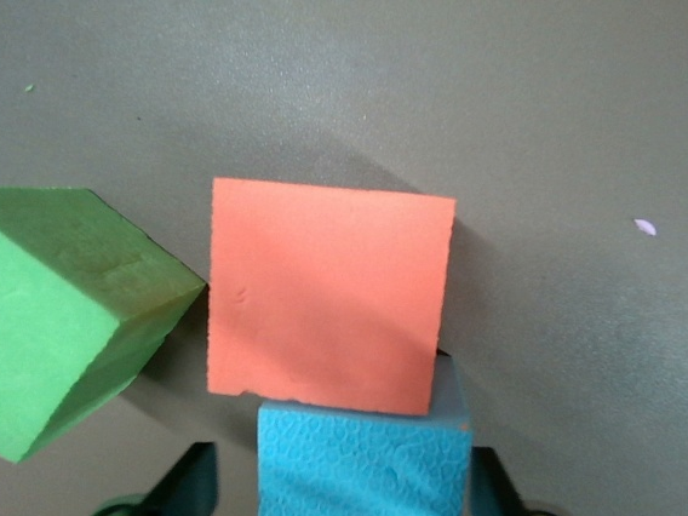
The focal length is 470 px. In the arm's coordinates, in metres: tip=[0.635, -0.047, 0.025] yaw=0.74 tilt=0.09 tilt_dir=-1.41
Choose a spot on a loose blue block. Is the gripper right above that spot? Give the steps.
Loose blue block: pixel (363, 489)
Spot straight below the gripper: (343, 473)
Error right in the image ≈ 0.009 m
Error up in the image ≈ 0.012 m, after correcting for the viewing angle (in raw pixels, the point is below the landing spot)
Image right, in the arm's axes = (cos(yaw), sin(yaw)) = (cos(0.74), sin(0.74)) = (0.738, 0.674)
Image up, in the arm's axes = (-sin(yaw), cos(yaw)) = (-0.674, 0.738)
Move = error right · image right + error up · image up = 0.009 · (0.738, 0.674) + 0.012 · (-0.674, 0.738) = (-0.001, 0.015) m
Target = tip + move = (0.635, -0.047) + (-0.001, 0.015) = (0.634, -0.032) m
Distance to move = √((-0.001)² + 0.015²) = 0.015 m
Lined up (within 0.02 m)? 0.015 < 0.02, so yes
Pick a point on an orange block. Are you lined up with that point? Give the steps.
Orange block: pixel (326, 296)
Spot straight below the gripper: (343, 473)
Error right in the image ≈ 0.001 m
Error up in the image ≈ 0.068 m
Image right, in the arm's axes = (cos(yaw), sin(yaw)) = (cos(0.74), sin(0.74)) = (0.738, 0.674)
Image up, in the arm's axes = (-sin(yaw), cos(yaw)) = (-0.674, 0.738)
Move = error right · image right + error up · image up = 0.001 · (0.738, 0.674) + 0.068 · (-0.674, 0.738) = (-0.045, 0.051) m
Target = tip + move = (0.635, -0.047) + (-0.045, 0.051) = (0.590, 0.004) m
Distance to move = √((-0.045)² + 0.051²) = 0.068 m
Lined up (within 0.02 m)? 0.068 ≥ 0.02, so no
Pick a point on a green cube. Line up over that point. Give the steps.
Green cube: pixel (68, 314)
Spot straight below the gripper: (343, 473)
Error right in the image ≈ -0.072 m
Error up in the image ≈ 0.064 m
Image right, in the arm's axes = (cos(yaw), sin(yaw)) = (cos(0.74), sin(0.74)) = (0.738, 0.674)
Image up, in the arm's axes = (-sin(yaw), cos(yaw)) = (-0.674, 0.738)
Move = error right · image right + error up · image up = -0.072 · (0.738, 0.674) + 0.064 · (-0.674, 0.738) = (-0.096, -0.001) m
Target = tip + move = (0.635, -0.047) + (-0.096, -0.001) = (0.539, -0.048) m
Distance to move = √((-0.096)² + (-0.001)²) = 0.096 m
Lined up to begin with (within 0.02 m)? 0.096 ≥ 0.02, so no
